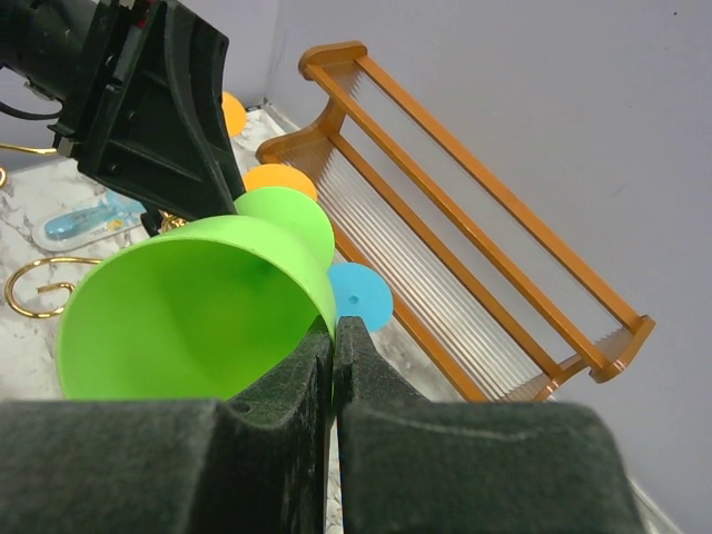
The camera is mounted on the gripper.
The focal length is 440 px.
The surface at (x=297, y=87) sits 0.876 m from the camera.
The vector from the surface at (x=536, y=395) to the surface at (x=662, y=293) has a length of 0.216 m.
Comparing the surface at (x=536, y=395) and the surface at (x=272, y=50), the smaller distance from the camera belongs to the surface at (x=536, y=395).
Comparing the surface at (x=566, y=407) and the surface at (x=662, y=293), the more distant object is the surface at (x=662, y=293).
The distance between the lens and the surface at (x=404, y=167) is 0.486 m.
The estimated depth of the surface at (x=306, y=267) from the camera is 0.139 m.
